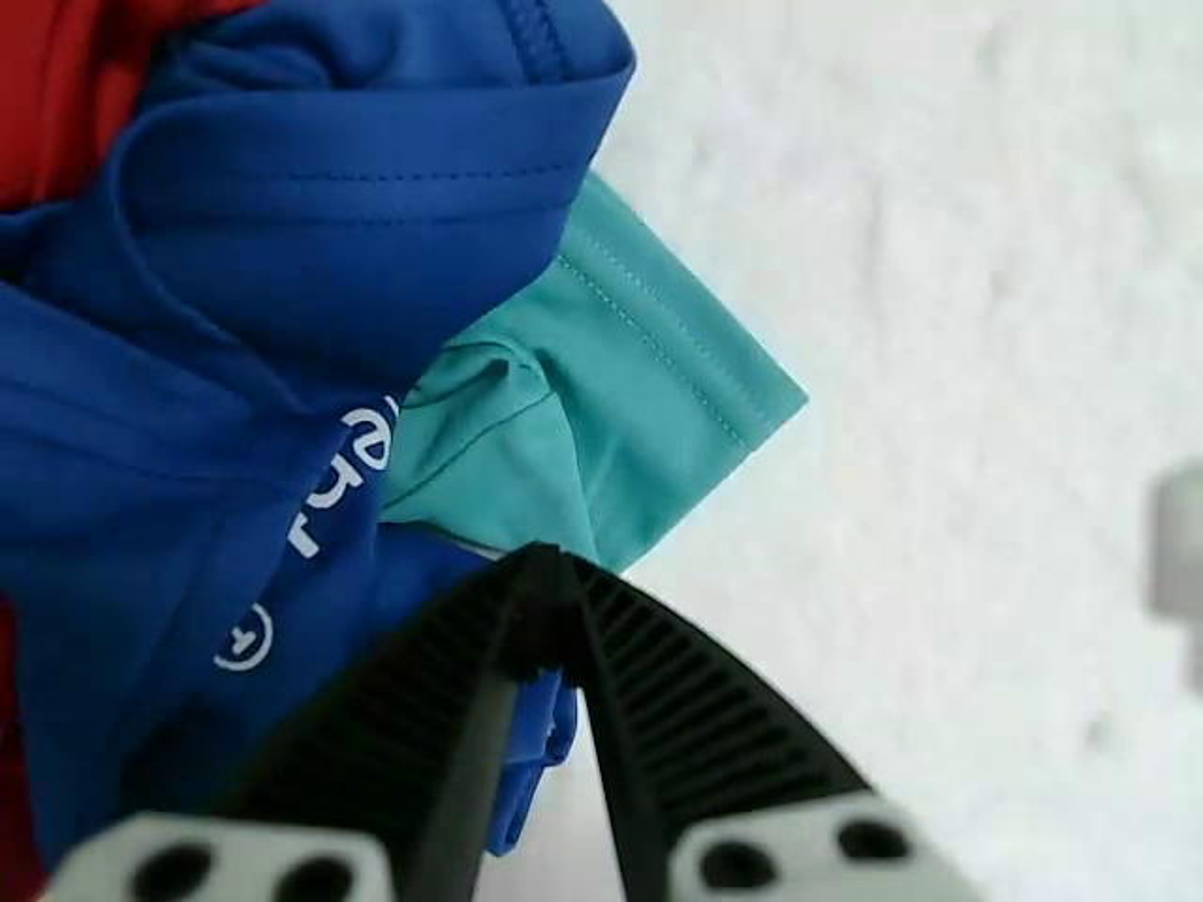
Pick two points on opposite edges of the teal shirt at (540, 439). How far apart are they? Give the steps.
Actual size ≈ 7.5 cm
Edge pixels: (445, 531), (701, 285)
Size in the image = sqrt((701 - 445)^2 + (531 - 285)^2) = 355 px
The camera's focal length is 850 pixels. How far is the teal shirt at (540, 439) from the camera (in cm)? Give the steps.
Distance = focal length * actual size / size in the image = 850 * 7.5 / 355 = 18.0 cm
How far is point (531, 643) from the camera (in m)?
0.12
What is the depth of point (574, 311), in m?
0.18
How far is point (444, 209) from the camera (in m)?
0.13
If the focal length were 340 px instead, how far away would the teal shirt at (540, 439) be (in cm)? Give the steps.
Distance = focal length * actual size / size in the image = 340 * 7.5 / 355 = 7.2 cm
